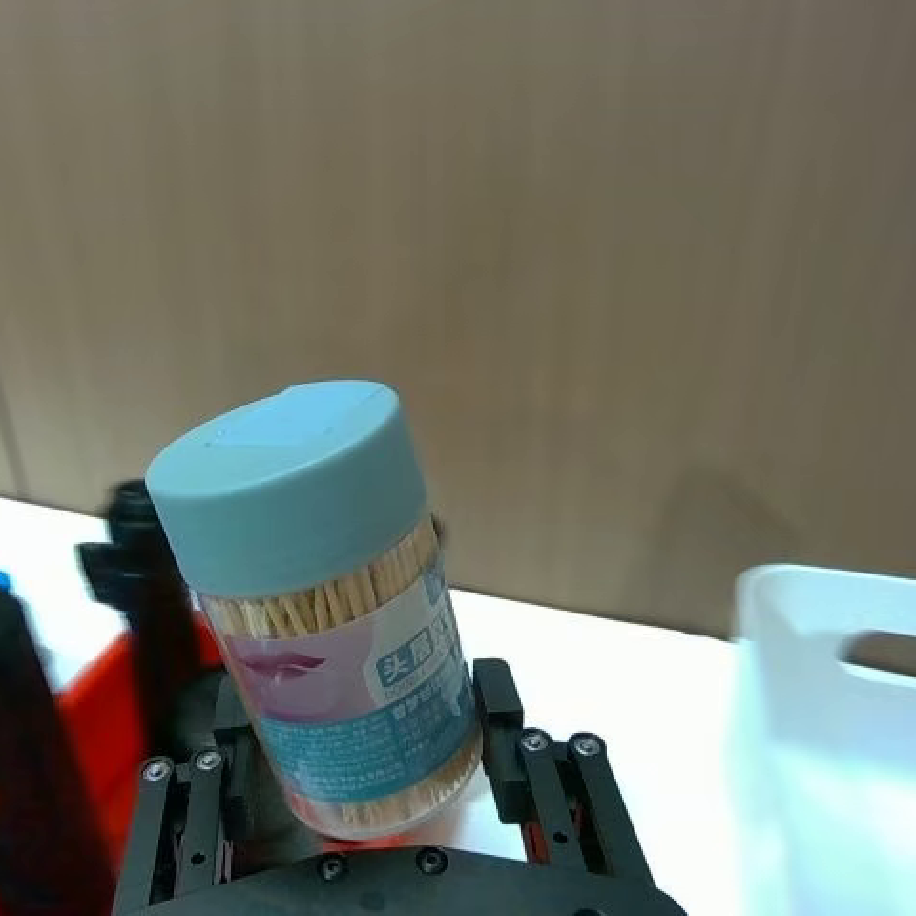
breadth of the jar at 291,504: 4.0 centimeters
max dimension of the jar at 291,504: 8.2 centimeters
